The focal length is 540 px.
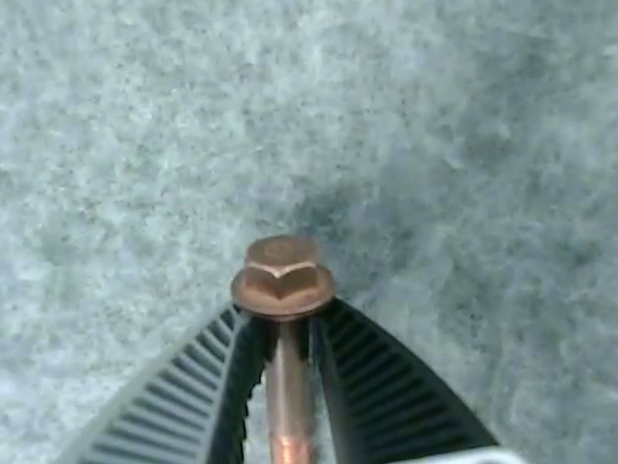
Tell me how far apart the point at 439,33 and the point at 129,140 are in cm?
7.4

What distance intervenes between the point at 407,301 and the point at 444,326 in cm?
1.1

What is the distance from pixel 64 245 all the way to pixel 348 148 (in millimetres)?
71

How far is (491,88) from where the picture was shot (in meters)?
0.122

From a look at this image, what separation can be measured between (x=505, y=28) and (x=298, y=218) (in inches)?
2.44

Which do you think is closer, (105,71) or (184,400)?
(184,400)

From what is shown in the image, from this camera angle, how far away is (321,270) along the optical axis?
4.38 inches

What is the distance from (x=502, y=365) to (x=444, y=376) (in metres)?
0.014

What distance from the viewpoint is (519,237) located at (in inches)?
4.96

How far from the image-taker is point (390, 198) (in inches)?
4.96

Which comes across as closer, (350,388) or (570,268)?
(350,388)

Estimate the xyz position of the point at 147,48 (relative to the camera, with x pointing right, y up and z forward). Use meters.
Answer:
(-0.035, 0.040, 0.123)

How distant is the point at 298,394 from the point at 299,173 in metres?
0.050

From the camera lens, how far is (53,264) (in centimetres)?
13.3

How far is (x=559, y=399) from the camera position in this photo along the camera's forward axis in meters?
0.132

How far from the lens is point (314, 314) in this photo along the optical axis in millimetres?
112

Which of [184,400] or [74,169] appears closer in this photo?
[184,400]

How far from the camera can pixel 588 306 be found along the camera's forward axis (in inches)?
5.04

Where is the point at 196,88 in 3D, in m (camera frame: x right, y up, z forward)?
(-0.025, 0.032, 0.124)

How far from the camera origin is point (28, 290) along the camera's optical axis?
13.5 centimetres

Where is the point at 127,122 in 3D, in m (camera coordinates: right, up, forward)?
(-0.041, 0.025, 0.126)
